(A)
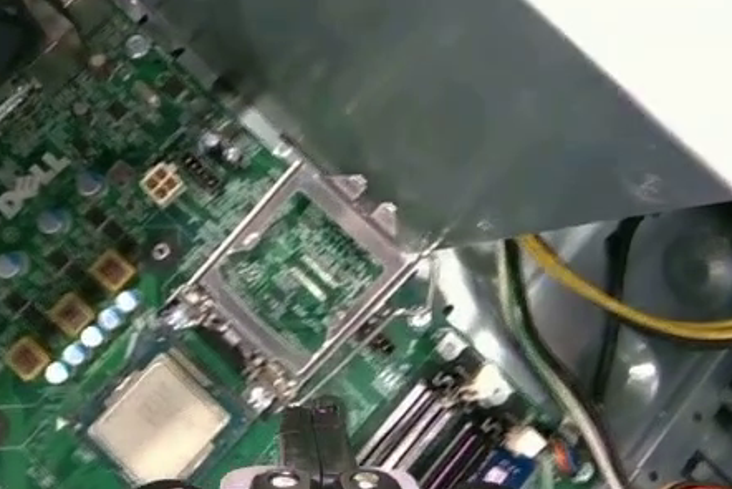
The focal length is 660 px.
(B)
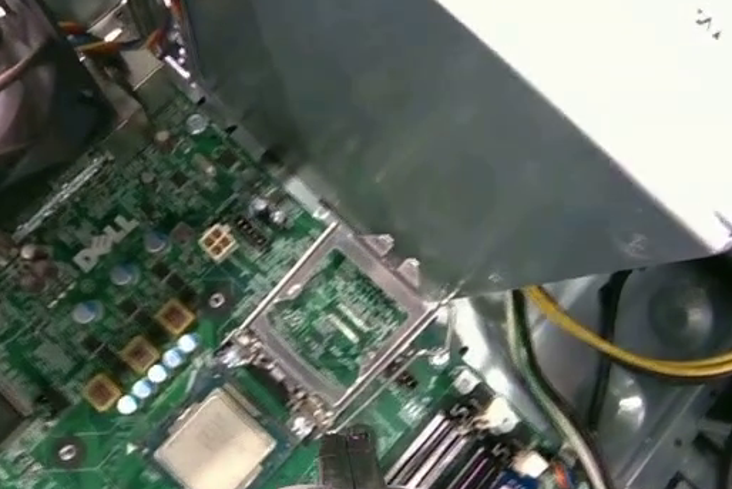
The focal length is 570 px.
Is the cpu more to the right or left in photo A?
Left
